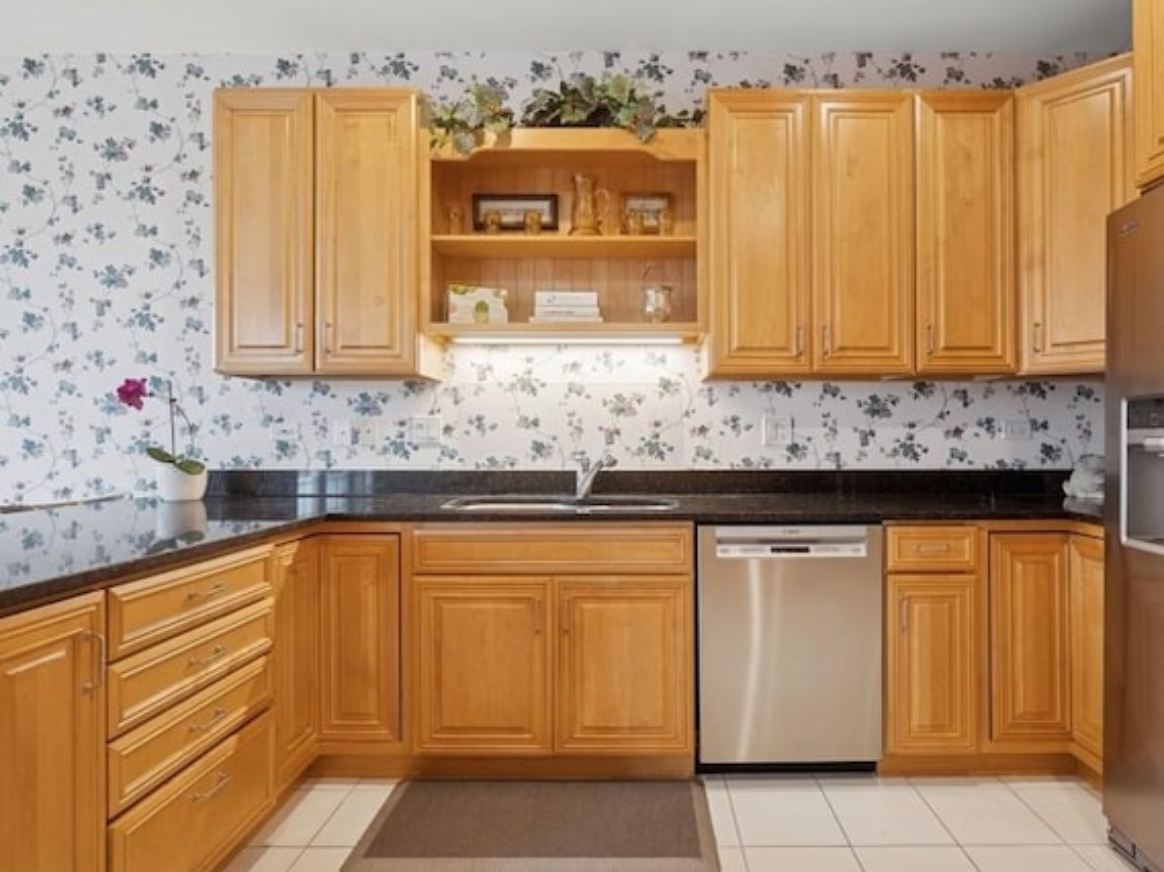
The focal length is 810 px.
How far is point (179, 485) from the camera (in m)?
2.748
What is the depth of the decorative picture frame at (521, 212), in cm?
309.2
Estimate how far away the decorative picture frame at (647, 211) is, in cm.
306.2
